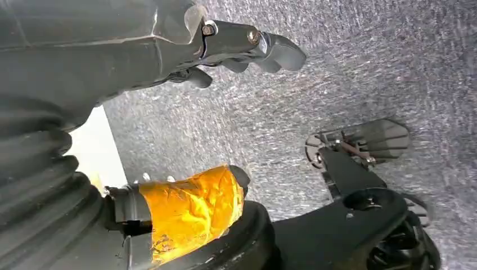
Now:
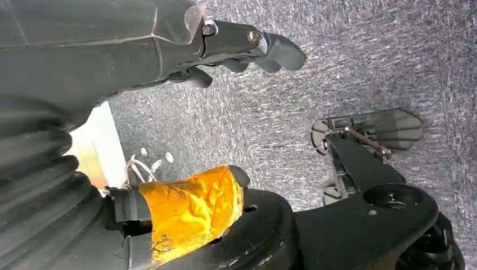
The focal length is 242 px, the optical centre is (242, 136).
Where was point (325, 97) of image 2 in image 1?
[316, 112]
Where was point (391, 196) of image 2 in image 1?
[371, 200]
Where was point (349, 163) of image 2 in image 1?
[334, 173]
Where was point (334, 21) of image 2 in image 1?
[317, 41]
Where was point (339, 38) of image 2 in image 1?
[323, 57]
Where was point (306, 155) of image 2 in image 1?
[303, 170]
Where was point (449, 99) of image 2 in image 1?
[431, 106]
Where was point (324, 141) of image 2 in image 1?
[317, 155]
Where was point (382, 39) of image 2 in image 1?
[362, 55]
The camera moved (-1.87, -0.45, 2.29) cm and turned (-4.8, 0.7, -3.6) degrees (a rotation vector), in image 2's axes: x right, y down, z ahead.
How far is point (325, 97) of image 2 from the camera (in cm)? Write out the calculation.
Same point in image 1: (316, 112)
Lens distortion: small
With the camera's turn undone = (316, 112) rotated by (4.8, -0.7, 3.6) degrees = (316, 96)
Disparity in x = 316 - 325 = -9 px, too small to triangulate
Estimated depth ≈ 60.9 cm
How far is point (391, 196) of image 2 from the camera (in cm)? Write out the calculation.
Same point in image 1: (371, 200)
Lens distortion: small
With the camera's turn undone = (371, 200) rotated by (4.8, -0.7, 3.6) degrees = (361, 186)
Disparity in x = 361 - 391 = -30 px
Pixels from centre = 361 - 242 = 119 px
Depth = (focal length · move right - pixels from centre · move ahead) / disparity = (242 · (-1.87) - 119 · 2.29) / (-30) = (-452.54 - 272.51) / (-30) = -725.05 / (-30) = 24.2 cm
